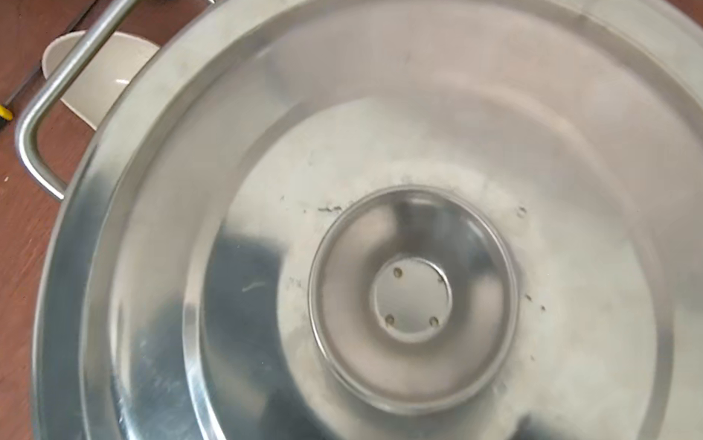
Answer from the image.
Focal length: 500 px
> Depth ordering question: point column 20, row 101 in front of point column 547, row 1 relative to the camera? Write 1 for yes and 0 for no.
0
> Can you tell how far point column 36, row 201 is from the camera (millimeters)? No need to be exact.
383 millimeters
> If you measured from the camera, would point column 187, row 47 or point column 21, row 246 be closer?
point column 187, row 47
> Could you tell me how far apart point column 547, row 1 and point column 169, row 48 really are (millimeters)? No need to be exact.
125 millimeters
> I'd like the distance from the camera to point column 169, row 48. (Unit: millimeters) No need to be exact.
171 millimeters
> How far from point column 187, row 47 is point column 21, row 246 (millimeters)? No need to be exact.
290 millimeters
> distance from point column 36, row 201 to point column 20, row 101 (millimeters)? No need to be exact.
81 millimeters
